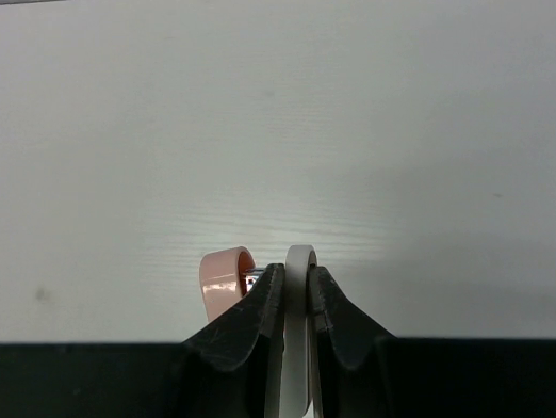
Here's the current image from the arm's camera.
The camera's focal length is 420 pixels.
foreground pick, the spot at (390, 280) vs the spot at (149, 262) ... the spot at (390, 280)
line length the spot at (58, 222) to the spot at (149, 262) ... 91 millimetres
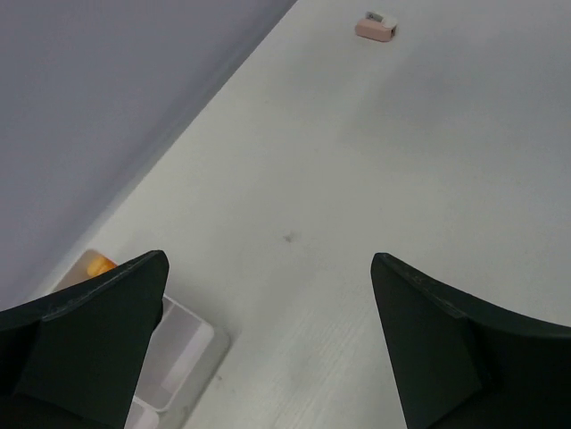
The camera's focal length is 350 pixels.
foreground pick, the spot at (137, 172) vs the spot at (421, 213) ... the spot at (421, 213)
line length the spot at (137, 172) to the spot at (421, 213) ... 435 millimetres
